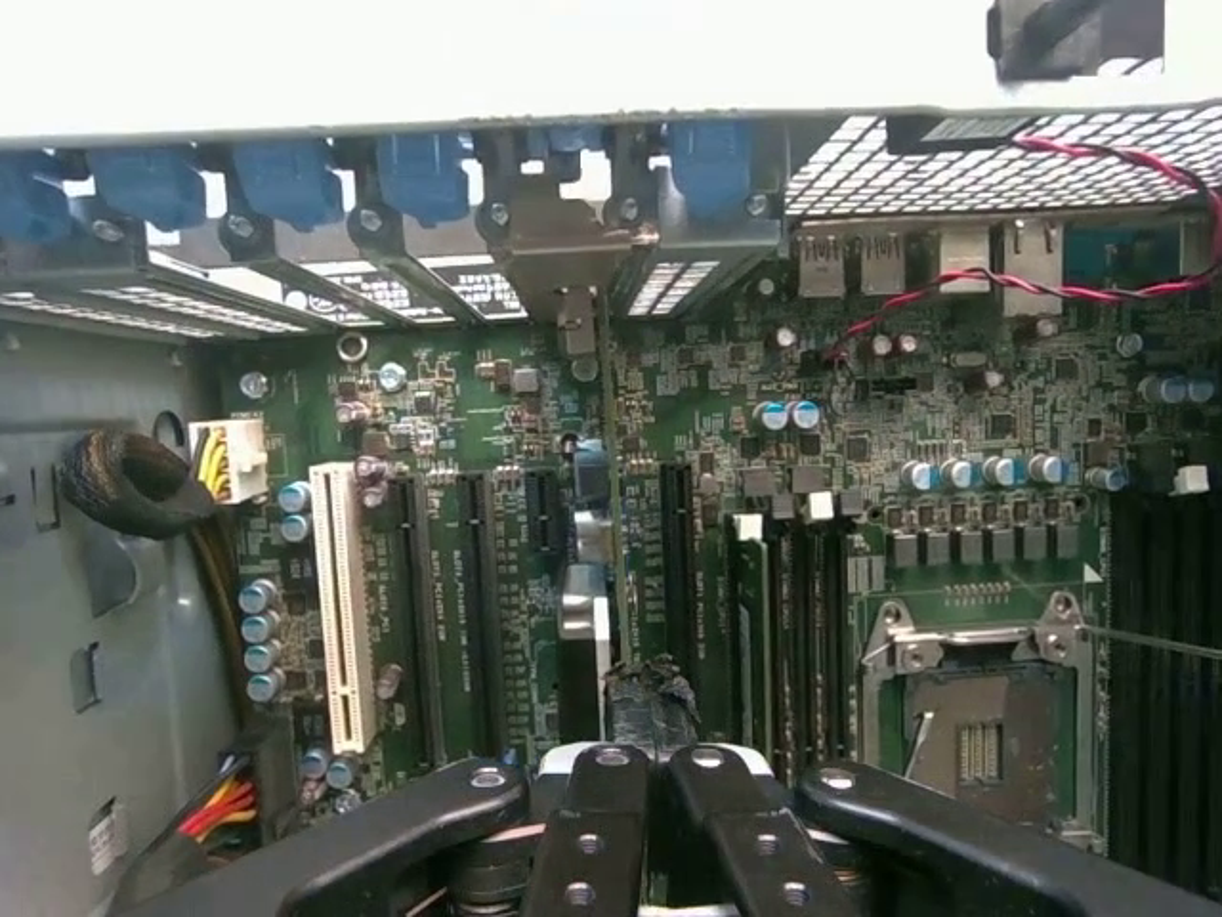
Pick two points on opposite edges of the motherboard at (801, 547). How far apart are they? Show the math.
Actual size ≈ 27.5 cm
Edge pixels: (242, 526), (1112, 560)
Size in the image = sqrt((1112 - 242)^2 + (560 - 526)^2) = 871 px
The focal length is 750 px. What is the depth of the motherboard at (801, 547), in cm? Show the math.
Depth = focal length * actual size / size in the image = 750 * 27.5 / 871 = 23.7 cm
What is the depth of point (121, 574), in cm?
18.3
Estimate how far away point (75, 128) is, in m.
0.078
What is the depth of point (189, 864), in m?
0.185
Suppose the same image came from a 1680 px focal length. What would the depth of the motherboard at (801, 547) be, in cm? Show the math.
Depth = focal length * actual size / size in the image = 1680 * 27.5 / 871 = 53.0 cm
